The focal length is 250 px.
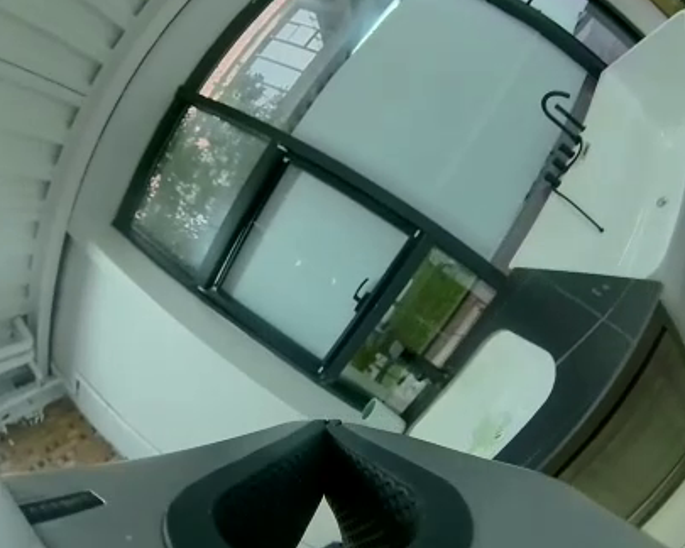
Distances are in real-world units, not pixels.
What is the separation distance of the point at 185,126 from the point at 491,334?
230.8 centimetres

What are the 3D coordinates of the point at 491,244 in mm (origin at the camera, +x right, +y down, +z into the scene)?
(893, -186, 1433)

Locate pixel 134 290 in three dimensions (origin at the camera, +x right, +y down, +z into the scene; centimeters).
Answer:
(-122.7, 7.7, 124.5)

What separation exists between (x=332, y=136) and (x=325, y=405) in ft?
5.337

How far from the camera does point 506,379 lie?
535mm

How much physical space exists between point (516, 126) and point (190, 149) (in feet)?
7.406

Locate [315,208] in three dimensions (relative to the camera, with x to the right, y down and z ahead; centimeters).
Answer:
(-16.4, -40.2, 154.7)

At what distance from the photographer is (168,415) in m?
1.278

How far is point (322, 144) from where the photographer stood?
1.548m

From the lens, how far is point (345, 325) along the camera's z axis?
5.025 ft

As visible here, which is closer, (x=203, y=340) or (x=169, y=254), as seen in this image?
(x=203, y=340)

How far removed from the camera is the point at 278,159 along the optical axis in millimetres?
1507

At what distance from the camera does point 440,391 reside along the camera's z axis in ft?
2.549

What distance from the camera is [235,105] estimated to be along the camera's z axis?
63.65 inches

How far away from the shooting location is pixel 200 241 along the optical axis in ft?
5.322

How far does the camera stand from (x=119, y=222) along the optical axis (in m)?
1.602

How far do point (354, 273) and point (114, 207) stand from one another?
191.8 centimetres

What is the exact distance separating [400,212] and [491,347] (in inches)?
36.55

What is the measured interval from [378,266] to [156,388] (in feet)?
5.175
